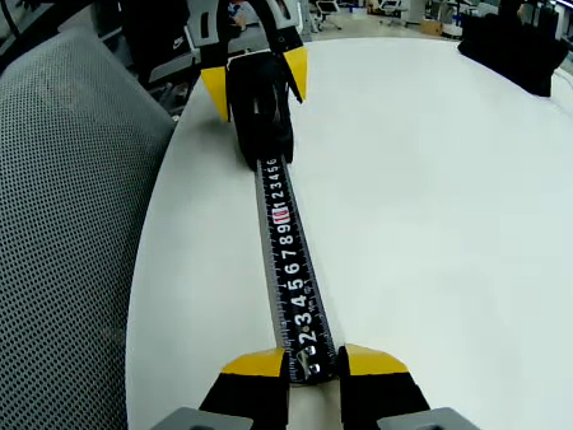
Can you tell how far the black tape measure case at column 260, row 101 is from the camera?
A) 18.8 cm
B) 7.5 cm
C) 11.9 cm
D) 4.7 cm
A
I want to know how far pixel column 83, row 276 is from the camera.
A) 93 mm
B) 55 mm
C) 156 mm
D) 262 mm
C
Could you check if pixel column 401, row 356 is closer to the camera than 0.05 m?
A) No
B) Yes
A
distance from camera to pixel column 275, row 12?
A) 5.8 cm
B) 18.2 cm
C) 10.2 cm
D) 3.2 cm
B
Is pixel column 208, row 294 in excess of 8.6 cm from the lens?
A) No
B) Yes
B
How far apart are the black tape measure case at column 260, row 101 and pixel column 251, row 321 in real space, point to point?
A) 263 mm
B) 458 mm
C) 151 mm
C
